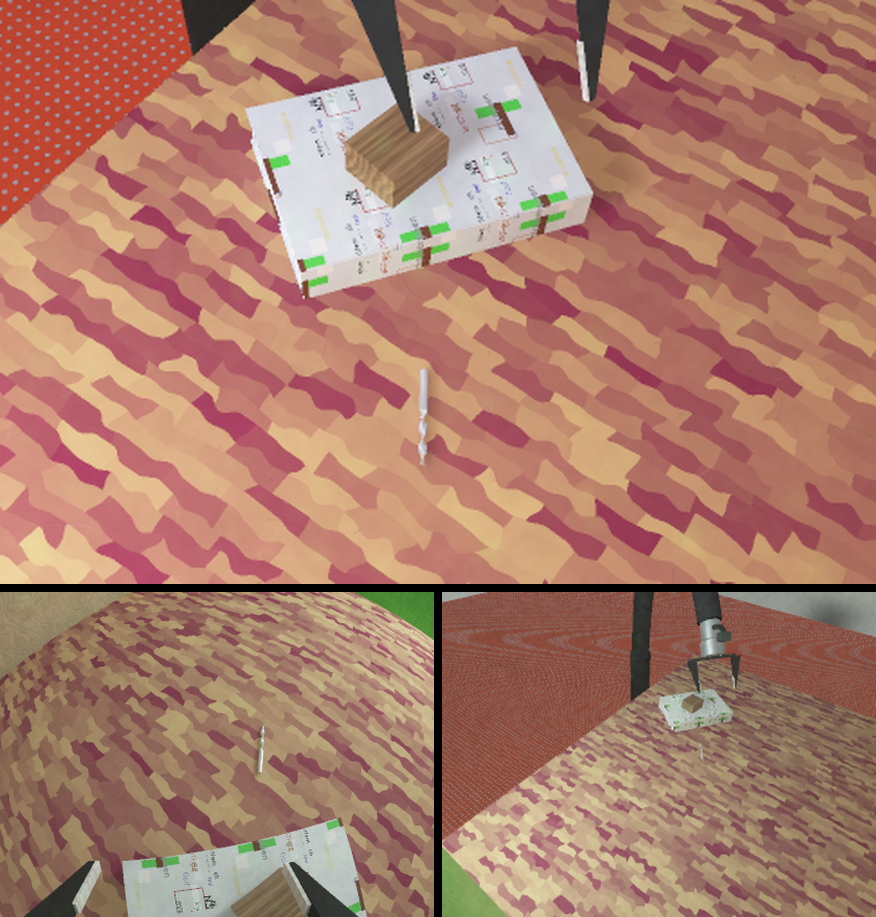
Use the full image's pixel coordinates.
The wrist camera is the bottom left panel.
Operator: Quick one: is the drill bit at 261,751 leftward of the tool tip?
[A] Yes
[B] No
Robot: [B]
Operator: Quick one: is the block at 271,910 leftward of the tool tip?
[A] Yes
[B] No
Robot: [B]
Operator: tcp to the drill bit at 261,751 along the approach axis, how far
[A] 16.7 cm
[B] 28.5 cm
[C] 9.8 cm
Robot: [A]
